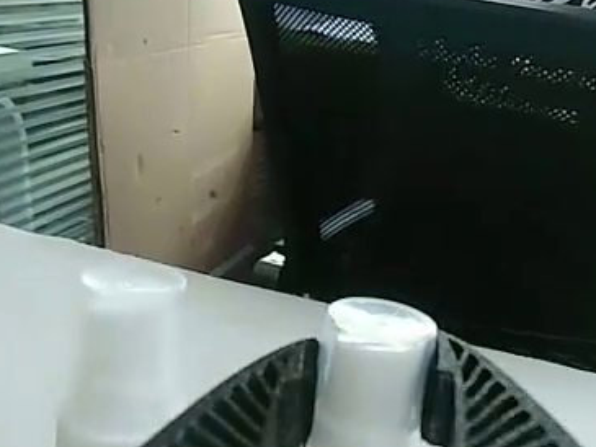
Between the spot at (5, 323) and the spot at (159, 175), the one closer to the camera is the spot at (5, 323).
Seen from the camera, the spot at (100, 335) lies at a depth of 179 mm.
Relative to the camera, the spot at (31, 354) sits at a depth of 358 mm.
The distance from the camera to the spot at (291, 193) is 652 mm.
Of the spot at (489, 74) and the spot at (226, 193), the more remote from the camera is the spot at (226, 193).
